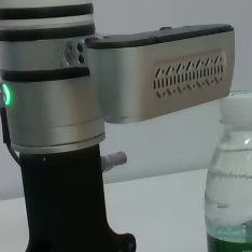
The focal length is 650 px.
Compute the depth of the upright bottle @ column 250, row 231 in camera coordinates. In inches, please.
16.6 inches
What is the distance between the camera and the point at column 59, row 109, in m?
0.374 meters
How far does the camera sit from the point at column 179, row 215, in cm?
74.8 centimeters
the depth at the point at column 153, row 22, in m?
0.887 meters
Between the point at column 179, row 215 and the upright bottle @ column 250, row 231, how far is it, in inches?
12.9 inches
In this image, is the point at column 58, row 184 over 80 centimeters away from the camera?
No
